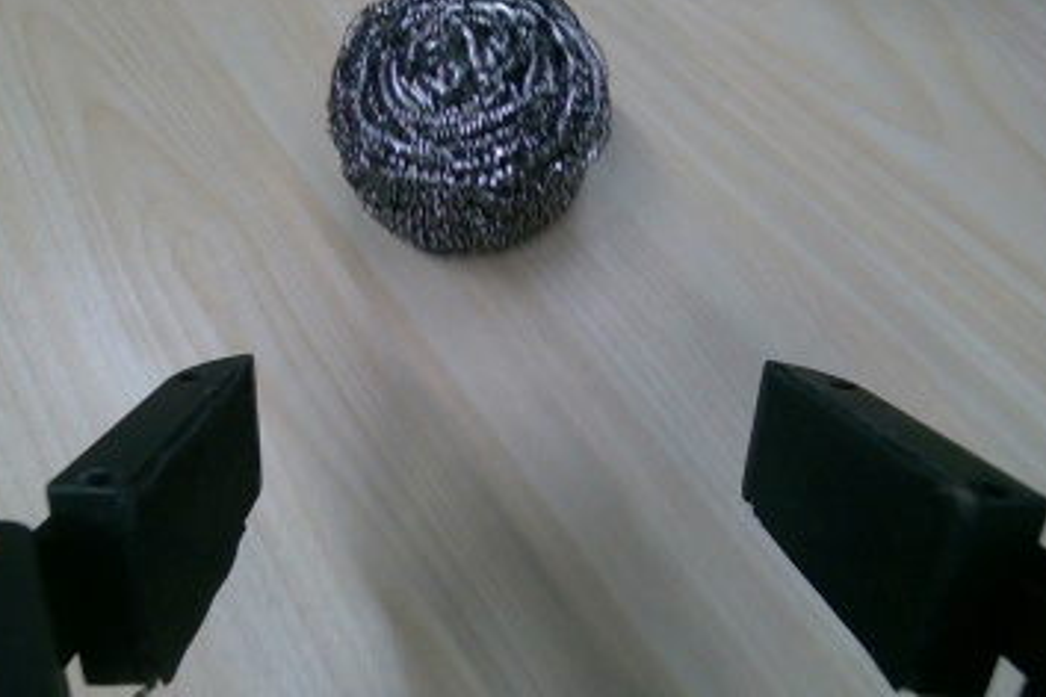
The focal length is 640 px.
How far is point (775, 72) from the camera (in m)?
0.164
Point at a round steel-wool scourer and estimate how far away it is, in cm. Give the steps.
Position in the image: (468, 107)
Opposite edges: (332, 121), (607, 121)
Size in pixels = 607 - 332 = 275 px
Physical size ≈ 5.7 cm
Depth = focal length * physical size / size in pixels = 640 * 5.7 / 275 = 13.3 cm
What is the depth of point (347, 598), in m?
0.139
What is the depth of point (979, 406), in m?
0.137
